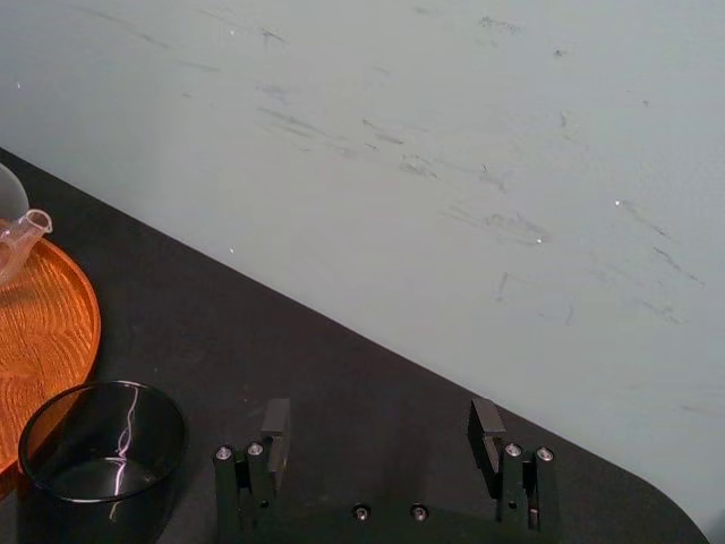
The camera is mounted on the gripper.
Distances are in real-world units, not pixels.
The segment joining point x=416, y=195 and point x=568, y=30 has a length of 16.0 centimetres.
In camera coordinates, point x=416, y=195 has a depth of 38.3 centimetres.
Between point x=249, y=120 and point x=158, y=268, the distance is 16.3 centimetres.
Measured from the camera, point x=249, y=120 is 40.6 centimetres away.
